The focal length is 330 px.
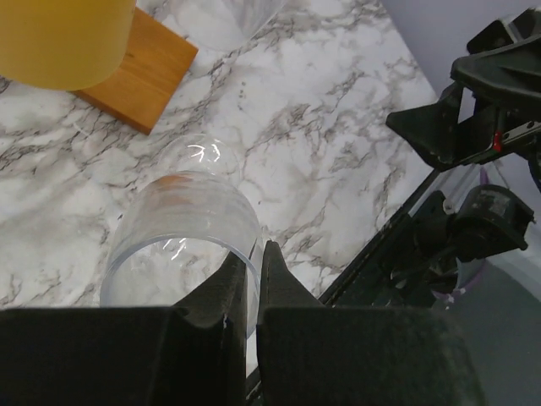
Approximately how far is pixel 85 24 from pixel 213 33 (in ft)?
1.061

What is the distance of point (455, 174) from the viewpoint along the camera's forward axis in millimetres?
605

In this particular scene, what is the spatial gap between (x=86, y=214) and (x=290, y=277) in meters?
0.276

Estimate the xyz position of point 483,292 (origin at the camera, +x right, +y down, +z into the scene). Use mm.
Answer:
(364, 147, 567)

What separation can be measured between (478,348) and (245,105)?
1.721ft

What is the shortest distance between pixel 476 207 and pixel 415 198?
13.6 cm

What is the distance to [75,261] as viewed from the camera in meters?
0.297

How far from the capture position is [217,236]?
0.132m

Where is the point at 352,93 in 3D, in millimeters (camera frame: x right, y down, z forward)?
(125, -179, 519)

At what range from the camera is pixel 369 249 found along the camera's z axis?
467mm

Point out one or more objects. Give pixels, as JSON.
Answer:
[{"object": "wine glass", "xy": [182, 222]}]

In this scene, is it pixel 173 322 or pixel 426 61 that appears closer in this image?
pixel 173 322

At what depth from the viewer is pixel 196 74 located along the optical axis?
39.5 cm

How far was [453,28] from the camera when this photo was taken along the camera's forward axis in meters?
0.588

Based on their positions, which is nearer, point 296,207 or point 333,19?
point 296,207

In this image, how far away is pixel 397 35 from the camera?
0.614 meters

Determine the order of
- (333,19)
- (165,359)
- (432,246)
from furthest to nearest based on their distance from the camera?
(333,19), (432,246), (165,359)

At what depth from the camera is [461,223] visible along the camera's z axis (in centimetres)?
41.2
